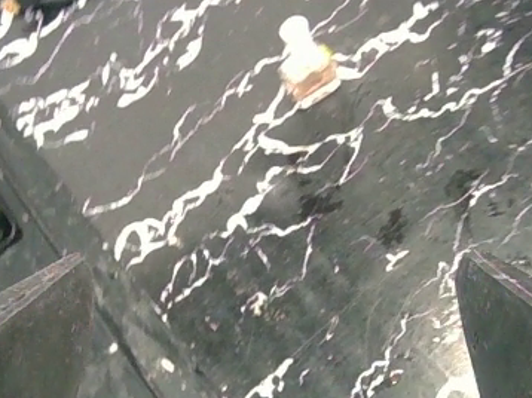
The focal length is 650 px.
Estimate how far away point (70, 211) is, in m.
0.46
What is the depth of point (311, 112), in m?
0.45
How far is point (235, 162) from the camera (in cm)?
44.4
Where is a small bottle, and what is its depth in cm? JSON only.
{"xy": [309, 67], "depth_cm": 44.2}
